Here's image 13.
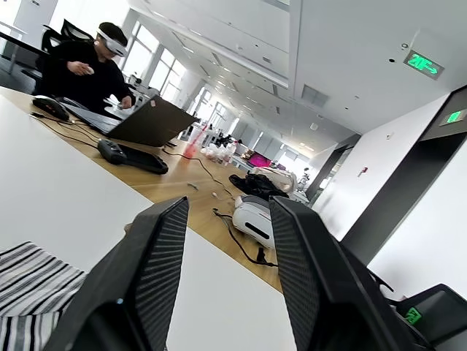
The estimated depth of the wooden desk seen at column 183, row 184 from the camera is 80.2 centimeters.
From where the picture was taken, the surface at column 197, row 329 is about 27.5 centimeters away.
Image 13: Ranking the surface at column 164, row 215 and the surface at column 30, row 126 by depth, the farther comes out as the surface at column 30, row 126.
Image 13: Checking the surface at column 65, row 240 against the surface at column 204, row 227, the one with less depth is the surface at column 65, row 240.
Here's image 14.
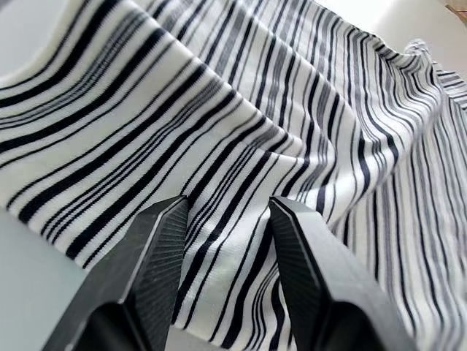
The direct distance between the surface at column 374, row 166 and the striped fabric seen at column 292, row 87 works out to 7.0 centimeters.
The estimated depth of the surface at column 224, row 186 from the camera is 10.4 centimeters.
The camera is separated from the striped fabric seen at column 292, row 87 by 14.0 centimeters.
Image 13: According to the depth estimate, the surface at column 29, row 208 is 30.8 centimeters from the camera.
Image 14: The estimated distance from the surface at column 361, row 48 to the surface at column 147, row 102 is 19.9 centimeters.
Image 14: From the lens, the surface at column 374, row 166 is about 13.5 centimeters away.
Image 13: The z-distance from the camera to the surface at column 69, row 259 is 26.3 centimeters.
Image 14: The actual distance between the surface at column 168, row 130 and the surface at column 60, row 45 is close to 5.4 centimeters.
